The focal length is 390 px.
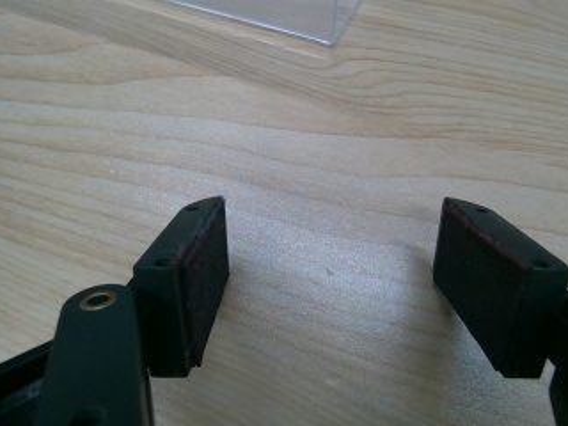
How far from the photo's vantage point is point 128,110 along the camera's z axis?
14.2cm

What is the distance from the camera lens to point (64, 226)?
0.12 metres

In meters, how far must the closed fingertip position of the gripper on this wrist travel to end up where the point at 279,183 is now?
0.03

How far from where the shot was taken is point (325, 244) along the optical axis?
11.5 centimetres

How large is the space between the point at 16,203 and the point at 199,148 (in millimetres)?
59

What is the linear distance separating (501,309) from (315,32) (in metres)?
0.13

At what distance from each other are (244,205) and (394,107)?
0.07 m

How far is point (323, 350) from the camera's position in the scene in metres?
0.10

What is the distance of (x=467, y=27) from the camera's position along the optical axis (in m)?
0.16

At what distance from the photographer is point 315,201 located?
12.2 centimetres

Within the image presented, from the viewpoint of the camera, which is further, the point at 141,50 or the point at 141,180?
the point at 141,50

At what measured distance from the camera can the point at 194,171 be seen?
0.421 feet

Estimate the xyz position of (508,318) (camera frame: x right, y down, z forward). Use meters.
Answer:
(0.040, 0.019, 0.067)

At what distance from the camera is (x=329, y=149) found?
0.429 feet

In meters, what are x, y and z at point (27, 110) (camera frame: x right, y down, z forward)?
(-0.093, -0.037, 0.143)

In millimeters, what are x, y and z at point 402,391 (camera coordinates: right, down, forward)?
(30, 45, 95)

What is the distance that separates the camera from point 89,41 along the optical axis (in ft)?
0.53

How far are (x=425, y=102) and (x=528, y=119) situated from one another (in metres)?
0.04

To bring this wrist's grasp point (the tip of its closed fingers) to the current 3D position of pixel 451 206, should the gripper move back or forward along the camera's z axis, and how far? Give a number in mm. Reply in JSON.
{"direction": "back", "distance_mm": 24}

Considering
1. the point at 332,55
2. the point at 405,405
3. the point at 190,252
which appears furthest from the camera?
the point at 332,55

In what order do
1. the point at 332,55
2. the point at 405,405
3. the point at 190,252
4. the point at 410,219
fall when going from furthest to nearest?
1. the point at 332,55
2. the point at 410,219
3. the point at 405,405
4. the point at 190,252

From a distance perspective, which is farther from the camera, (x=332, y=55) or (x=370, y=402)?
(x=332, y=55)

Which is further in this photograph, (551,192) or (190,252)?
(551,192)

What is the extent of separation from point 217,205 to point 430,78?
0.336 feet

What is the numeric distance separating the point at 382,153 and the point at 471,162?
3.0 centimetres

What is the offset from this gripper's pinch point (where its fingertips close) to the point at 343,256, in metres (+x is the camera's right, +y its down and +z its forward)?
(0.004, 0.006, 0.001)

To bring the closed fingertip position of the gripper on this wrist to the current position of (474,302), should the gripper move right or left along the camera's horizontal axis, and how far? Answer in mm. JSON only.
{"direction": "right", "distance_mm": 25}
